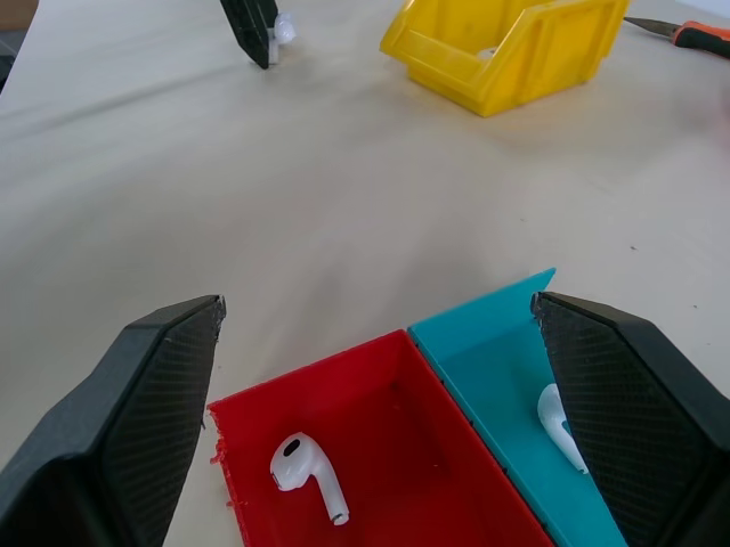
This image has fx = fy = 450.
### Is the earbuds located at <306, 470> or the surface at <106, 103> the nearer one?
the earbuds located at <306, 470>

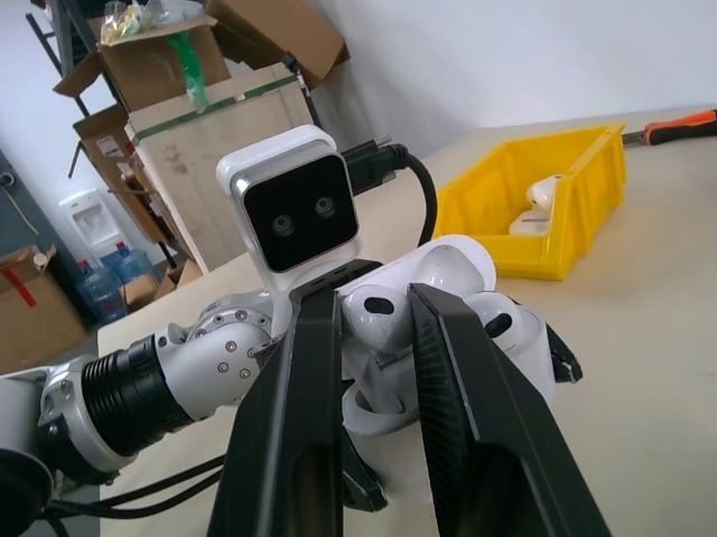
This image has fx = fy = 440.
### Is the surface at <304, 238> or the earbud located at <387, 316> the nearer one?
the earbud located at <387, 316>

